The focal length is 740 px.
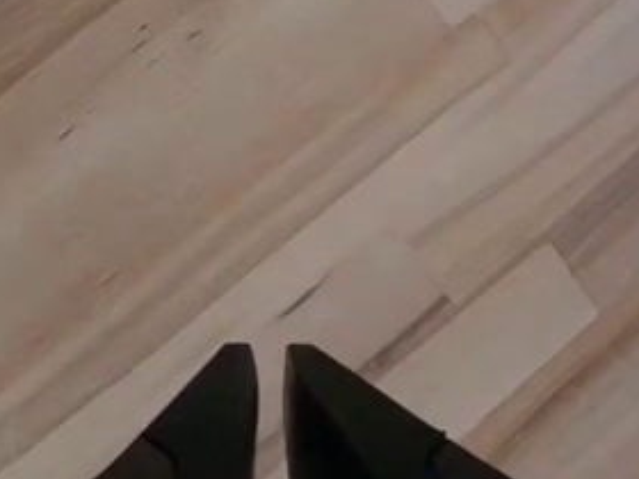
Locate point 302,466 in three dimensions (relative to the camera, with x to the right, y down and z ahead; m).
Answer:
(-0.002, 0.029, 0.093)

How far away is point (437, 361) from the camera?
0.328m

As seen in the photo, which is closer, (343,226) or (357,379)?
(357,379)

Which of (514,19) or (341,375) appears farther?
(514,19)

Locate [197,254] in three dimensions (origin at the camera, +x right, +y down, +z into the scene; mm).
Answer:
(-50, 6, 297)

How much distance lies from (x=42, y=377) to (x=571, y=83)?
0.259 m

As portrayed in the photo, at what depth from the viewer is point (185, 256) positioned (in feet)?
0.968

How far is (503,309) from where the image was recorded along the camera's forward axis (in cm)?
33.7

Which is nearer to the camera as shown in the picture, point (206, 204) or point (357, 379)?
point (357, 379)

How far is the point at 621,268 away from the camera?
354mm

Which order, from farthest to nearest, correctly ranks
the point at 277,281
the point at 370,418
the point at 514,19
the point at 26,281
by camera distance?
the point at 514,19 → the point at 277,281 → the point at 26,281 → the point at 370,418

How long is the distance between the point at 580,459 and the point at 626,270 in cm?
8.8

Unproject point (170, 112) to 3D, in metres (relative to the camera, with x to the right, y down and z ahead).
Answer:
(-0.060, -0.051, 0.292)

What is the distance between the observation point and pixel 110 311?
28.6cm

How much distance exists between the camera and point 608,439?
0.354m

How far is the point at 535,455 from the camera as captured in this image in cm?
34.4

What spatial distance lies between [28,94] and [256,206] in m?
0.101

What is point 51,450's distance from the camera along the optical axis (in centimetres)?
28.0

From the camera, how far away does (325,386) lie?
89mm

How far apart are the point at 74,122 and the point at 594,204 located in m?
0.229

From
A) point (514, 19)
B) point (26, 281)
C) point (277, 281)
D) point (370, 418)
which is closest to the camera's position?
point (370, 418)

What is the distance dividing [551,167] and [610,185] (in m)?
0.030

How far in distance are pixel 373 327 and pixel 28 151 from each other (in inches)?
6.26
